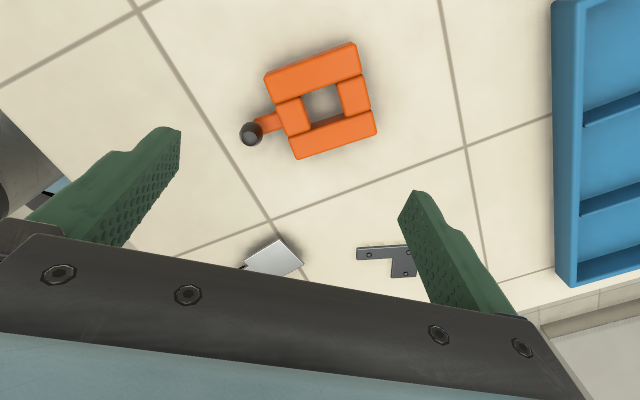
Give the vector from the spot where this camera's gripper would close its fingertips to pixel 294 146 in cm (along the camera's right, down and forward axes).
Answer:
(-1.1, -3.4, 10.7)

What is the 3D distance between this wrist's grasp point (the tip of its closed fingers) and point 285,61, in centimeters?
13.4

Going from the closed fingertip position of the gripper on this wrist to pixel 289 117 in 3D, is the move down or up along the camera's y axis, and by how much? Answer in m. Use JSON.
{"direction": "up", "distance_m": 0.055}

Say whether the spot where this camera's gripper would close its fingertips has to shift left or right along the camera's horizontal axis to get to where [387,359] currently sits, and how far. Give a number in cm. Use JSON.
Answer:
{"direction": "right", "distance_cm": 2.2}

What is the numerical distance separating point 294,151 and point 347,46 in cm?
8.9

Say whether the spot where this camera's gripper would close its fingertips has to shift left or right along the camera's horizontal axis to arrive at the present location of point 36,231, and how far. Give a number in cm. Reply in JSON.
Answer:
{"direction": "left", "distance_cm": 5.2}

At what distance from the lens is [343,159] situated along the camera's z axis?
0.290m

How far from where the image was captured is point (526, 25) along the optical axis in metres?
0.238

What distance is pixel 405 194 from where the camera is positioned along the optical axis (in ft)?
1.026

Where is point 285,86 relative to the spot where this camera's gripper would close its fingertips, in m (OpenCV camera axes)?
(-0.016, -0.074, 0.082)

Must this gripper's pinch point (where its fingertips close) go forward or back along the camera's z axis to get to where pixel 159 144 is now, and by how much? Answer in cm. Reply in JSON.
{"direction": "back", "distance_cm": 3.1}

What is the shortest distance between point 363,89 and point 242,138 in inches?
3.89

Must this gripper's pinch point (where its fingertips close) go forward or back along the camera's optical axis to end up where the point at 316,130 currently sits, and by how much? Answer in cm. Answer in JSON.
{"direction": "forward", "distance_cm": 10.1}

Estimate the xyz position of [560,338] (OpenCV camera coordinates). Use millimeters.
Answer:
(1281, 738, 1677)

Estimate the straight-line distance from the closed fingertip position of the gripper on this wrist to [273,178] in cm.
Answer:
14.9

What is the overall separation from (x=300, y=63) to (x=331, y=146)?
0.068 meters

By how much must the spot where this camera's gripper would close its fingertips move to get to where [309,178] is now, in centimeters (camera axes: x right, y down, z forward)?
(0.0, -1.0, 14.6)

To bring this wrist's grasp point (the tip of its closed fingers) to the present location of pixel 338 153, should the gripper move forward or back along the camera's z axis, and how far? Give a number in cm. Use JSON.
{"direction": "forward", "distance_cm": 13.4}

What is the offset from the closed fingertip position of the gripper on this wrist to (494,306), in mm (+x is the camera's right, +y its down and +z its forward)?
(64, 43, -54)

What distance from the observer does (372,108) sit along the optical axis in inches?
10.46
